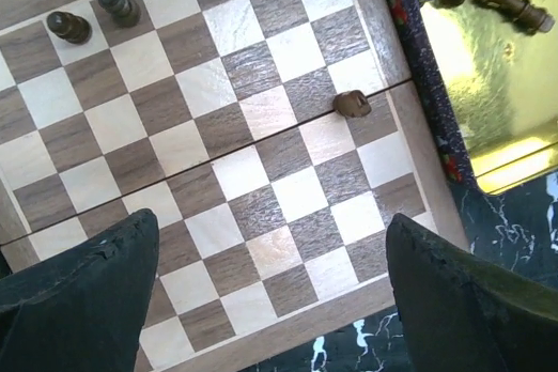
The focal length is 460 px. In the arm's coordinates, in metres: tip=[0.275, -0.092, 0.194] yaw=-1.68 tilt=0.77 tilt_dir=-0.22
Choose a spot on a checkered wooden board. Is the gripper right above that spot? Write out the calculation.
Checkered wooden board: pixel (102, 113)
Where the gripper would land: (249, 167)
Gap right in the picture ~ -0.092 m
Gap up in the picture ~ 0.034 m
Picture right, in the arm's axes = (cos(yaw), sin(yaw)) = (cos(-1.68), sin(-1.68)) = (-0.109, -0.994)
Picture up, in the arm's axes = (-sin(yaw), cos(yaw)) = (0.994, -0.109)
Move = gap right * picture right + gap up * picture up = -0.092 * (-0.109, -0.994) + 0.034 * (0.994, -0.109) = (0.044, 0.088) m
Target = tip + move = (0.275, -0.092) + (0.044, 0.088) = (0.319, -0.004) m
Length of the move = sqrt(0.044**2 + 0.088**2) = 0.098 m
Lined up (within 0.02 m)? 0.098 >= 0.02, so no
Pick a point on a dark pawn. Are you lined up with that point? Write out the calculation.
Dark pawn: pixel (67, 25)
Where the gripper would land: (249, 167)
Gap right in the picture ~ -0.099 m
Gap up in the picture ~ 0.082 m
Picture right, in the arm's axes = (cos(yaw), sin(yaw)) = (cos(-1.68), sin(-1.68)) = (-0.109, -0.994)
Picture up, in the arm's axes = (-sin(yaw), cos(yaw)) = (0.994, -0.109)
Move = gap right * picture right + gap up * picture up = -0.099 * (-0.109, -0.994) + 0.082 * (0.994, -0.109) = (0.092, 0.089) m
Target = tip + move = (0.275, -0.092) + (0.092, 0.089) = (0.367, -0.003) m
Length of the move = sqrt(0.092**2 + 0.089**2) = 0.128 m
Lined up (within 0.02 m)? 0.128 >= 0.02, so no
